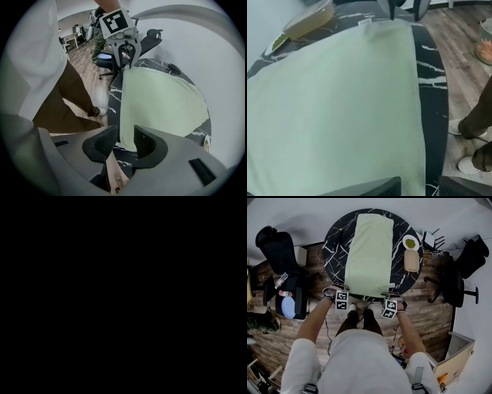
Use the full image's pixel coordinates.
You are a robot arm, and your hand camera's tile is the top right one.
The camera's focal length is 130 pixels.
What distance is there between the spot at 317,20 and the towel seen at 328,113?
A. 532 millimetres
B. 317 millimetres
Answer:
B
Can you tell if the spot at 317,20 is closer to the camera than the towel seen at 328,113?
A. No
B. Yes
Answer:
A
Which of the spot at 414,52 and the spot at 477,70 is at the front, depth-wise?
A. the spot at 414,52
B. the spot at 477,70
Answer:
A
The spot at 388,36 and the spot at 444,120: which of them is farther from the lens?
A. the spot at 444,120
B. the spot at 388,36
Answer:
B
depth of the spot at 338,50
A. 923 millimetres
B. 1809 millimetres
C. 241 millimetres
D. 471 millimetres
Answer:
C
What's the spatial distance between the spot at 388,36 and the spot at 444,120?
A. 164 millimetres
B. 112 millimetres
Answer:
A
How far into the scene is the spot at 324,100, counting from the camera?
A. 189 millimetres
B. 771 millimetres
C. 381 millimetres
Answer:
A
